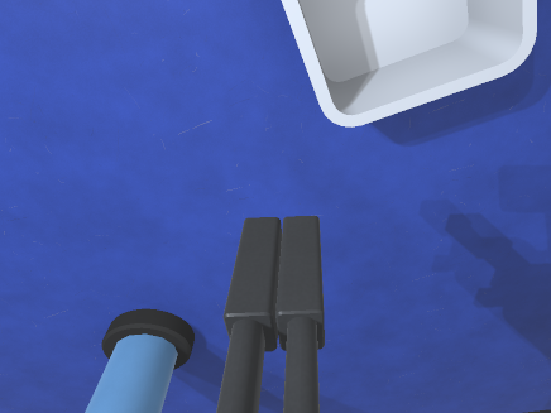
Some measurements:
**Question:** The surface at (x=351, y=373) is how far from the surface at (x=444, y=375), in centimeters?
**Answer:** 13.2 cm.

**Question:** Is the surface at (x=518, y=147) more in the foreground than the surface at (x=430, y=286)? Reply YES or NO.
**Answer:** YES.

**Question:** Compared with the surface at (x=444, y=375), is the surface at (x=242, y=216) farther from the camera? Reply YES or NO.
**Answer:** NO.

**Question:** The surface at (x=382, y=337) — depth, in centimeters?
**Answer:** 41.6 cm.

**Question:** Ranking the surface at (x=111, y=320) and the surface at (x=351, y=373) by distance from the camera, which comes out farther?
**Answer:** The surface at (x=351, y=373).

